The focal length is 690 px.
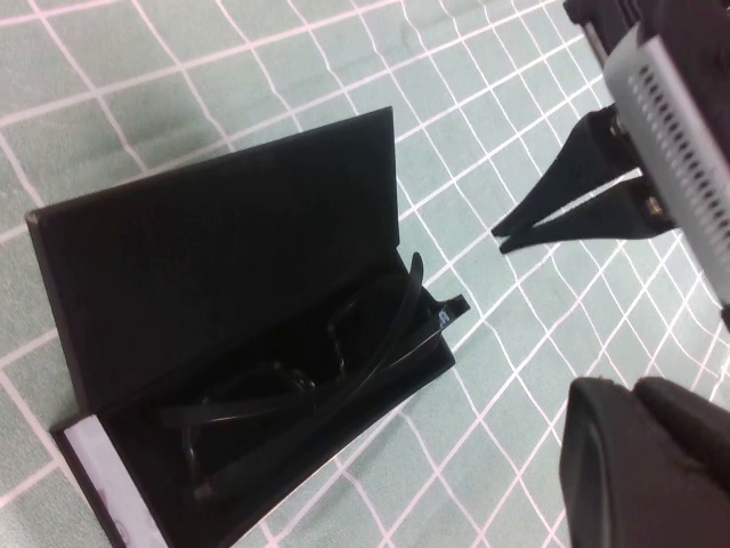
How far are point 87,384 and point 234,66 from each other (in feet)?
0.64

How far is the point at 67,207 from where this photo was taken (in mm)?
188

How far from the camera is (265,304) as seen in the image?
25.8 cm

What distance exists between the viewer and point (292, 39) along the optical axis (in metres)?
0.37

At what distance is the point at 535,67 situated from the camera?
517 mm

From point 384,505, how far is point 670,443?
8.97 inches

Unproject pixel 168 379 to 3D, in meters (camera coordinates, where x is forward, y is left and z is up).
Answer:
(0.234, 0.065, -0.033)

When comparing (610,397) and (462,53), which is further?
(462,53)

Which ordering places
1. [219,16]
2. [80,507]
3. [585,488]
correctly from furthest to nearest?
1. [219,16]
2. [80,507]
3. [585,488]

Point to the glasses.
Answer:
[319, 389]

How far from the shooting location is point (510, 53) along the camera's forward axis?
503 millimetres

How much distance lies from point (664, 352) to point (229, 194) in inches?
14.48

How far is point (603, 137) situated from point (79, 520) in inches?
8.70

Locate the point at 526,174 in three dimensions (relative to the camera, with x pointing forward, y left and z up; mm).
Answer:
(460, -110, 73)

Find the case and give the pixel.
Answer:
(229, 250)

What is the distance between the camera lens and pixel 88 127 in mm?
284

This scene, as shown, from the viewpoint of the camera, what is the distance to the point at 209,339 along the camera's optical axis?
9.53 inches

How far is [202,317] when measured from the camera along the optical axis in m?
0.24

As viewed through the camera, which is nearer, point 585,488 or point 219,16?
point 585,488
